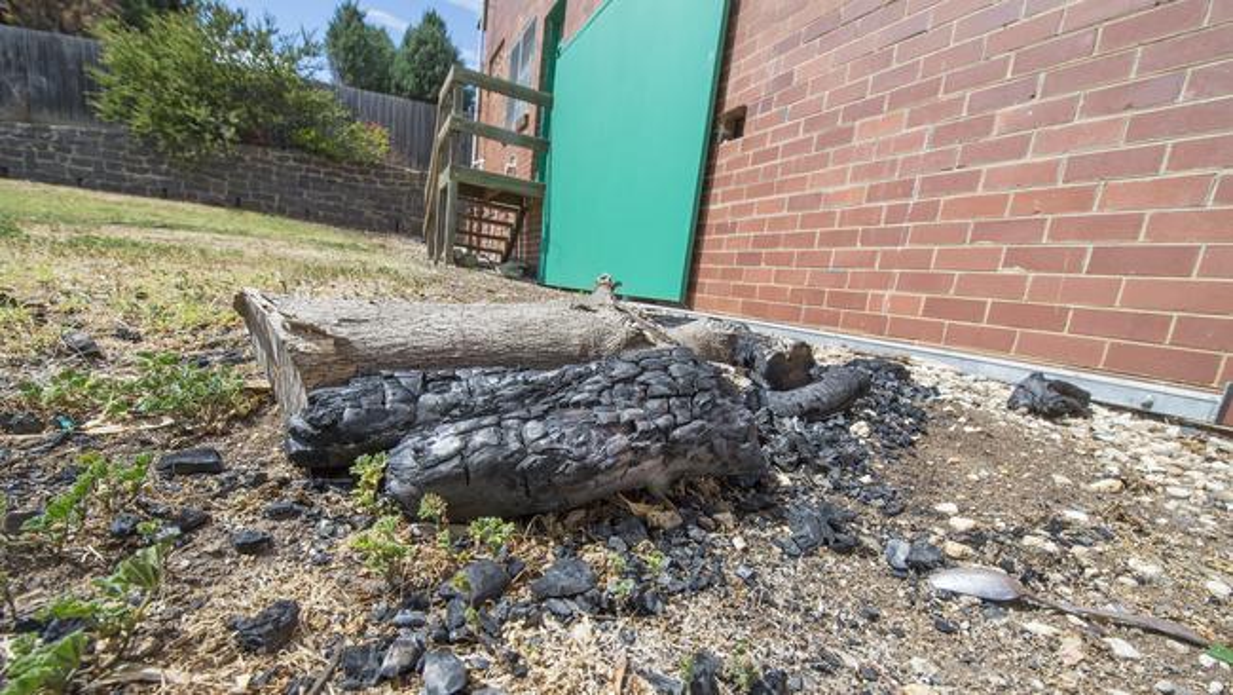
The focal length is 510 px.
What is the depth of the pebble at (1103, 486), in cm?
146.2
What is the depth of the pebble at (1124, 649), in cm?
99.2
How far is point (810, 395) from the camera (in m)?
1.927
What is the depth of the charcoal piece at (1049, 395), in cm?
182.5
